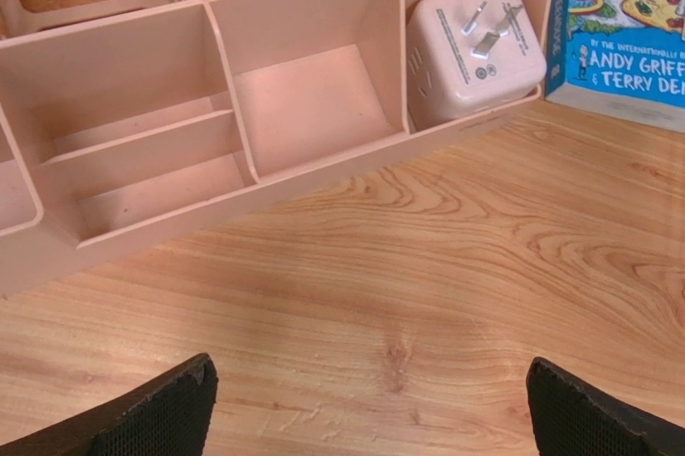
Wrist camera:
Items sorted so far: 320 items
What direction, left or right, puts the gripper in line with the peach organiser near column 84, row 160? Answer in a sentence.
The answer is left.
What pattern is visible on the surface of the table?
Wood grain
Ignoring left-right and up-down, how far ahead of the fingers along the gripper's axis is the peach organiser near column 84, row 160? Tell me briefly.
Roughly 10.0 centimeters.
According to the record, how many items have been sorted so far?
320 items
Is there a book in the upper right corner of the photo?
Yes, there is.
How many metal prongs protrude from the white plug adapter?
There are three metal prongs.
